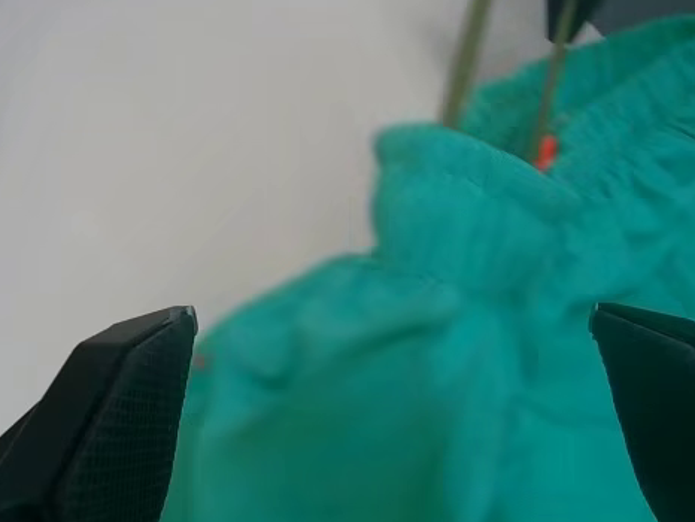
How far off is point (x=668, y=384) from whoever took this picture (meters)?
0.081 meters
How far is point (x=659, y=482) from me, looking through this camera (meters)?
0.083 meters
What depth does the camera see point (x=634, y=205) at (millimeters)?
219 millimeters
